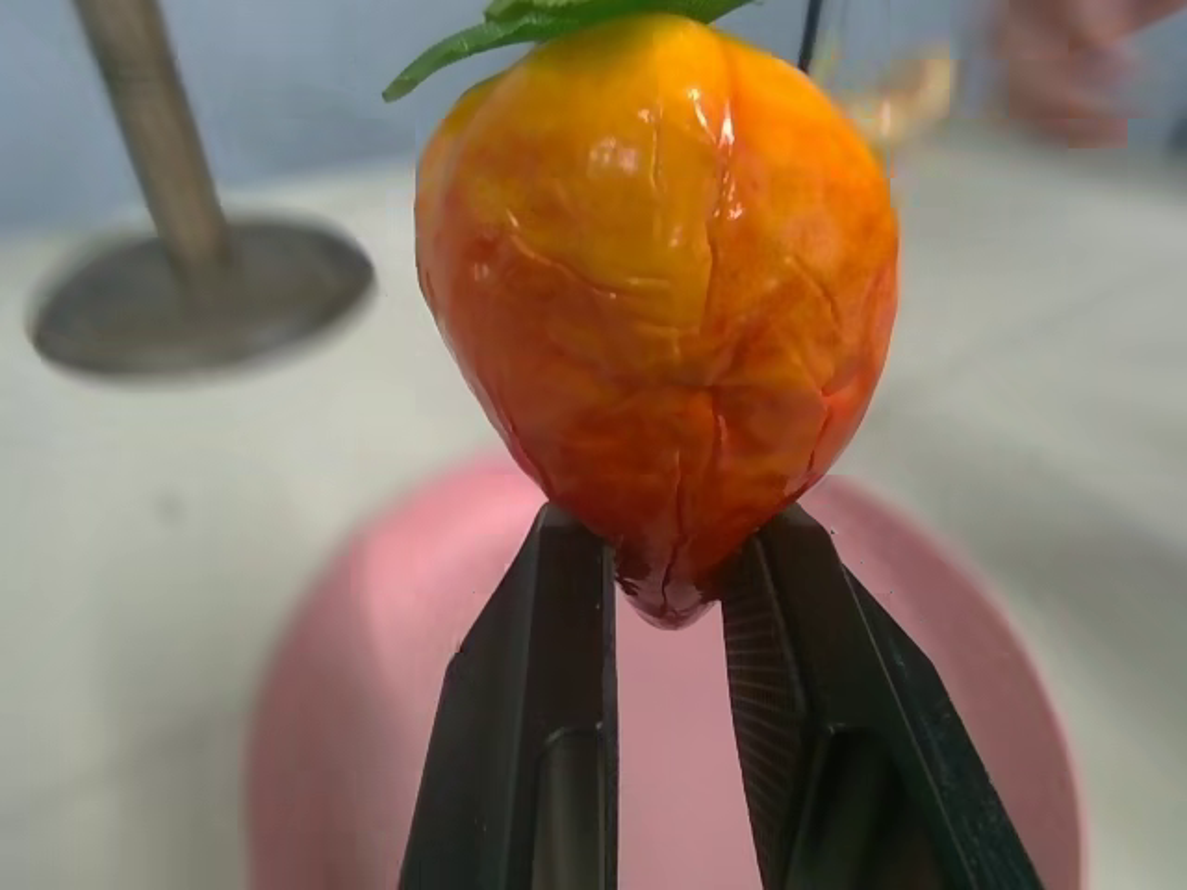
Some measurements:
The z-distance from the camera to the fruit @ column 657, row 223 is 6.0 cm.
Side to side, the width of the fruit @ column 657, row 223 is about 4.4 cm.
